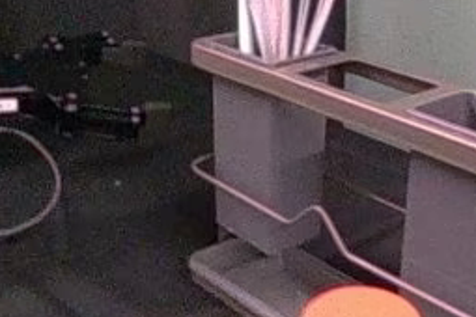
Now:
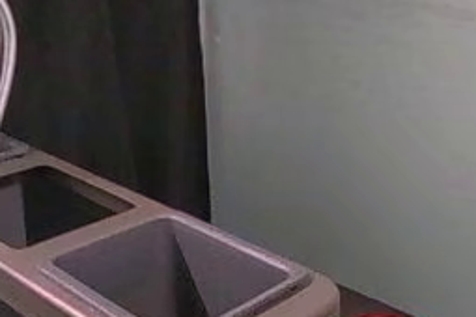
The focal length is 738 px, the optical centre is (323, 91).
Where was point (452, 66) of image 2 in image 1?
out of view
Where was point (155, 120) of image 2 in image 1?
hidden
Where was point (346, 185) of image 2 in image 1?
hidden
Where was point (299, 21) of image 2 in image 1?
out of view
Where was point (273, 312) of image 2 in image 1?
out of view
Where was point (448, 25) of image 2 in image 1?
out of view
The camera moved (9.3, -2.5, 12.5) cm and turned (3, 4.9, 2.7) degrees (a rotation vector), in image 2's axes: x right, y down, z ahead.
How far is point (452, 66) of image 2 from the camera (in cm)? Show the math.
Match in image 1: out of view, so can't triangulate
Depth ≈ 77.0 cm
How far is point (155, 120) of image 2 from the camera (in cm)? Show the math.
Match in image 1: hidden, so can't triangulate
Depth ≈ 98.9 cm
